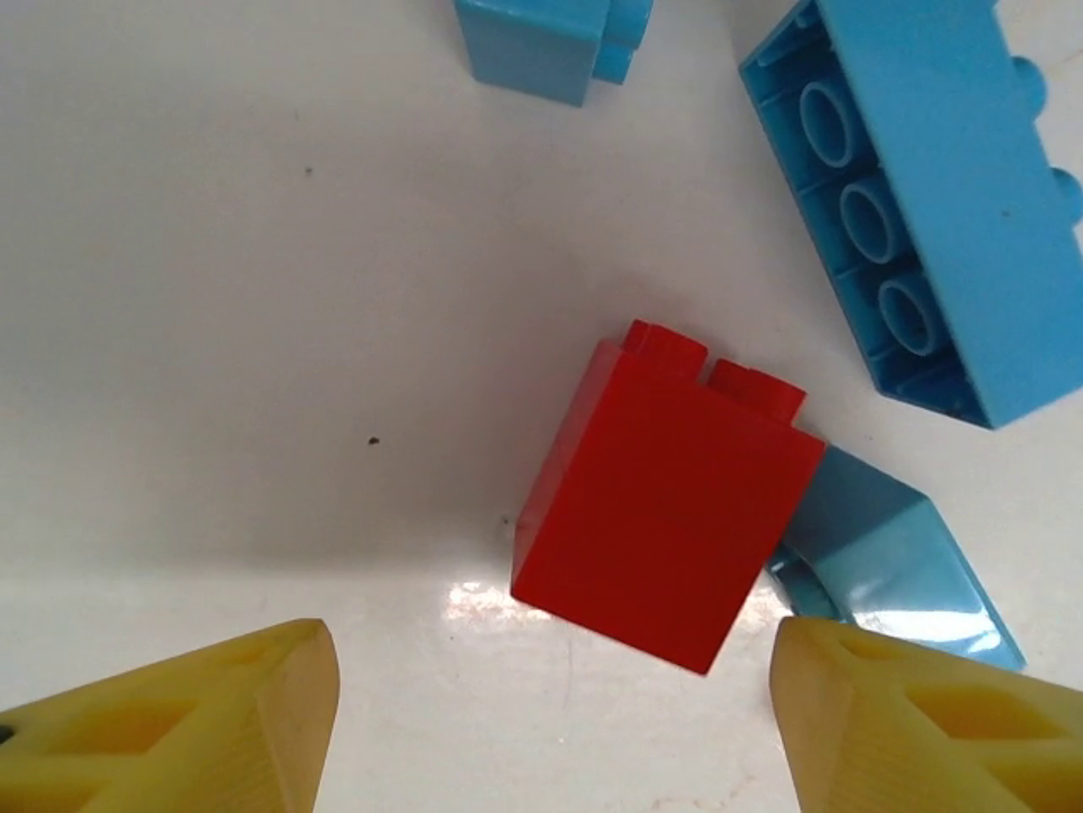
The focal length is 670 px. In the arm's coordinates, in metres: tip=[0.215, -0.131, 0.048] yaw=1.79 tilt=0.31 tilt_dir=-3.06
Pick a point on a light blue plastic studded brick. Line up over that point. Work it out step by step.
Light blue plastic studded brick: at (897, 105)
Going straight down, the gripper lands at: (552, 648)
Offset right in the image ≈ 0.045 m
Offset up in the image ≈ 0.073 m
Image right, in the arm's axes = (cos(yaw), sin(yaw)) = (cos(1.79), sin(1.79)) = (-0.217, 0.976)
Image up, in the arm's axes = (-sin(yaw), cos(yaw)) = (-0.976, -0.217)
Move = offset right · image right + offset up · image up = 0.045 · (-0.217, 0.976) + 0.073 · (-0.976, -0.217) = (-0.081, 0.028) m
Goal = tip + move = (0.215, -0.131) + (-0.081, 0.028) = (0.134, -0.103) m
Distance to move = √((-0.081)² + 0.028²) = 0.086 m
Lined up to begin with (within 0.02 m)? 0.086 ≥ 0.02, so no
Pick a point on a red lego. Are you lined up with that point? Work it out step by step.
Red lego: at (674, 478)
Going straight down, the gripper lands at: (552, 648)
Offset right in the image ≈ 0.017 m
Offset up in the image ≈ 0.025 m
Image right, in the arm's axes = (cos(yaw), sin(yaw)) = (cos(1.79), sin(1.79)) = (-0.217, 0.976)
Image up, in the arm's axes = (-sin(yaw), cos(yaw)) = (-0.976, -0.217)
Move = offset right · image right + offset up · image up = 0.017 · (-0.217, 0.976) + 0.025 · (-0.976, -0.217) = (-0.028, 0.011) m
Goal = tip + move = (0.215, -0.131) + (-0.028, 0.011) = (0.187, -0.120) m
Distance to move = √((-0.028)² + 0.011²) = 0.030 m
Lined up (within 0.02 m)? 0.030 ≥ 0.02, so no
